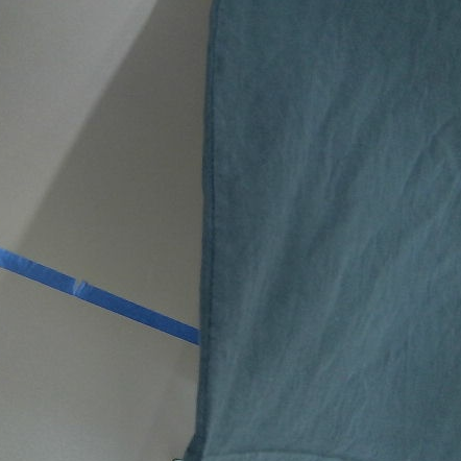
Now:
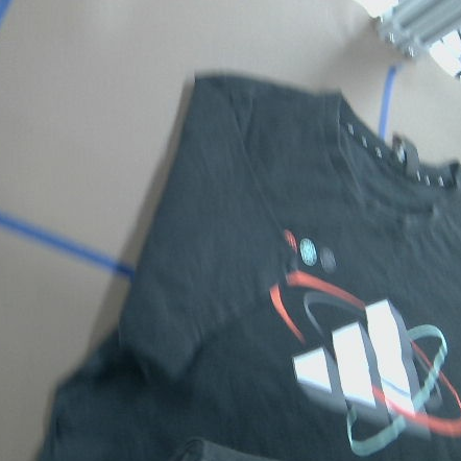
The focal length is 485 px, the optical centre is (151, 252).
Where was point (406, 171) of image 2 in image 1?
out of view
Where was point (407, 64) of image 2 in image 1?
out of view
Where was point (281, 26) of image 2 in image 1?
out of view
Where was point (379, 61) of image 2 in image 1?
out of view
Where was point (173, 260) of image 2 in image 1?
out of view
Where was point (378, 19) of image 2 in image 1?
out of view
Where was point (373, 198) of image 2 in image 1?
out of view
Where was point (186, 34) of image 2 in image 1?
out of view
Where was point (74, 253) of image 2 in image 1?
out of view
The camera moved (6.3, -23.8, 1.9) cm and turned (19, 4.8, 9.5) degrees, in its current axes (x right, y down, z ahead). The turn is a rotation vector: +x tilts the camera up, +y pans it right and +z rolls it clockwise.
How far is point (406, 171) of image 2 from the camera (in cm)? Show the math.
Match in image 1: out of view, so can't triangulate
Depth: about 53.2 cm
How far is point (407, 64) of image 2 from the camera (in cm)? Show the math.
Match in image 1: out of view, so can't triangulate
Depth: about 57.7 cm
